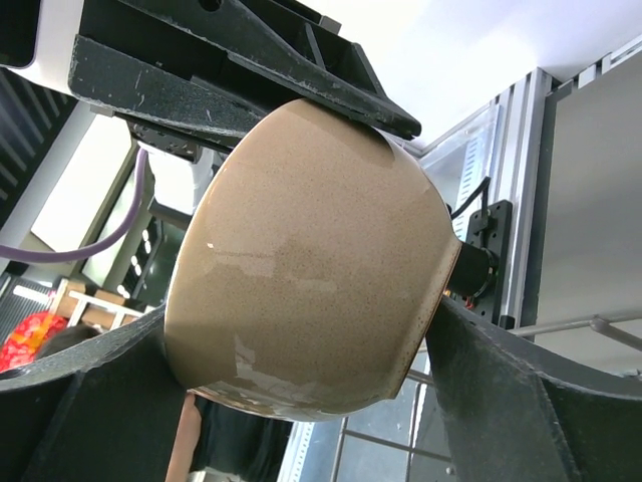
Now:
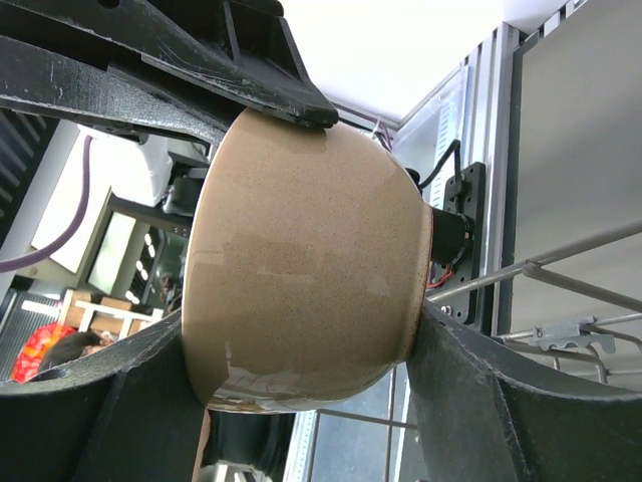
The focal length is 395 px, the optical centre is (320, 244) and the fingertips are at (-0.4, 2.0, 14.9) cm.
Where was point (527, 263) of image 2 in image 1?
[595, 319]
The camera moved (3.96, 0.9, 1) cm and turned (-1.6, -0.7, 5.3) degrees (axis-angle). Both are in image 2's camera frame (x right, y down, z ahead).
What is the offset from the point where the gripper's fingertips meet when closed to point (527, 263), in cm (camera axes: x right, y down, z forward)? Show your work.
Match in image 1: (595, 319)
Lens distortion: small
Without the rotation = (595, 319) rotated by (1.6, 0.7, -5.3) degrees = (606, 282)
Disparity in x = 606 − 527 = 79 px
Pixels from centre = 606 − 320 = 286 px
Depth = (focal length × move right − pixels from centre × move ahead) ÷ disparity = (395 × 3.96 − 286 × 1) ÷ 79 = (1564.2 − 286) ÷ 79 = 1278.2 ÷ 79 = 16.2 cm
Right of the camera = (x − centre x) × depth ÷ focal length = (527 − 320) × 16.2 ÷ 395 = 8.5 cm
Down from the camera = (y − centre y) × depth ÷ focal length = (263 − 244) × 16.2 ÷ 395 = 0.8 cm
From the fingertips = (right, down, depth) − fingertips = (8.5, 0.8, 16.2) − (-0.4, 2.0, 14.9) = (8.9, -1.2, 1.3) cm
Between the fingers? no
